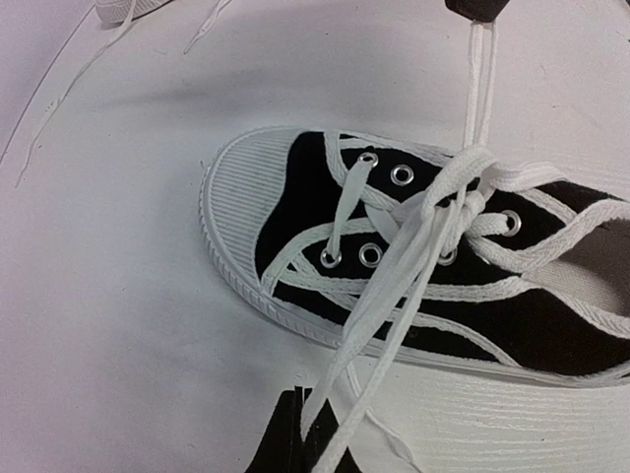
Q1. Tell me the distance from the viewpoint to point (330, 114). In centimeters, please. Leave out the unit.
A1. 19.8

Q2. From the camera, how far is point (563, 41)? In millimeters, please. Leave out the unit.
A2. 181

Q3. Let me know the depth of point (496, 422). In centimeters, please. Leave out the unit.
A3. 12.6

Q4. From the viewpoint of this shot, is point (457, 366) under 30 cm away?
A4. Yes.

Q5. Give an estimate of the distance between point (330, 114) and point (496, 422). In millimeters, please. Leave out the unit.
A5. 195

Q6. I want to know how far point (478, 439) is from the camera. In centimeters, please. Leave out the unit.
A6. 12.5

